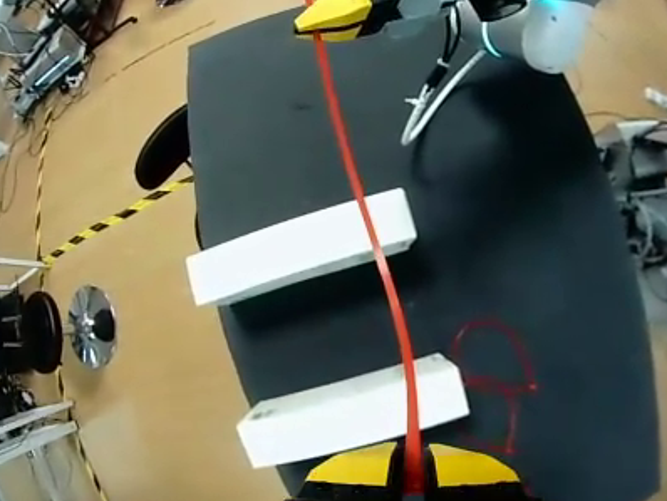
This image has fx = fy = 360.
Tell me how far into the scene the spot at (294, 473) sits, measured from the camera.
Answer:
0.476 meters.
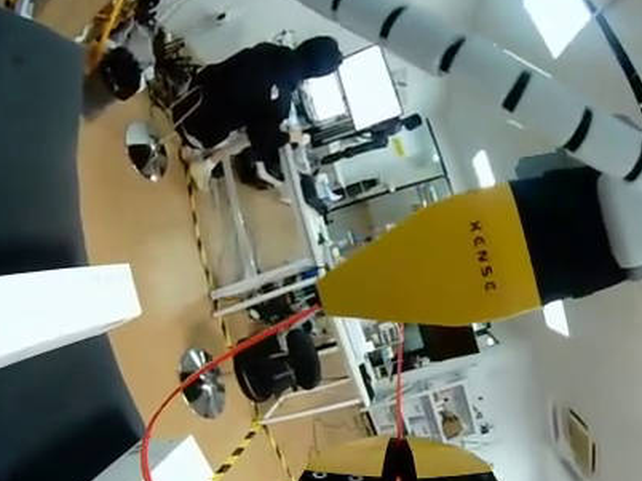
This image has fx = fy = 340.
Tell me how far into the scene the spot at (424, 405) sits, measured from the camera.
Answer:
3.939 meters.
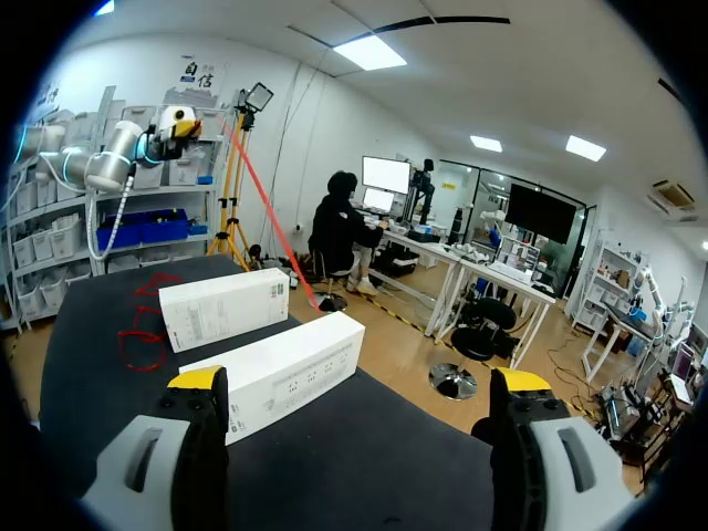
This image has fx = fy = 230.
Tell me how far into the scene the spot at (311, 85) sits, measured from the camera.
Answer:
2.248 meters.
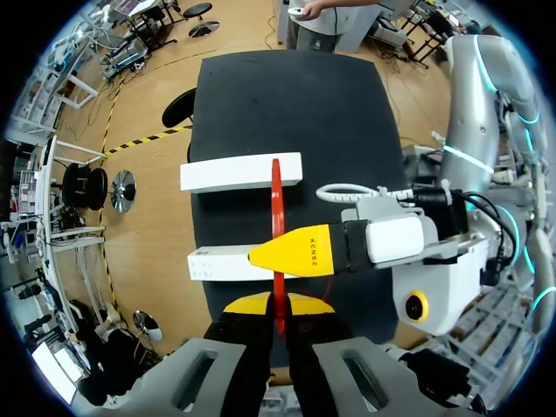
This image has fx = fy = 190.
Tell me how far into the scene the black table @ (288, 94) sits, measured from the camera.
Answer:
0.504 meters.
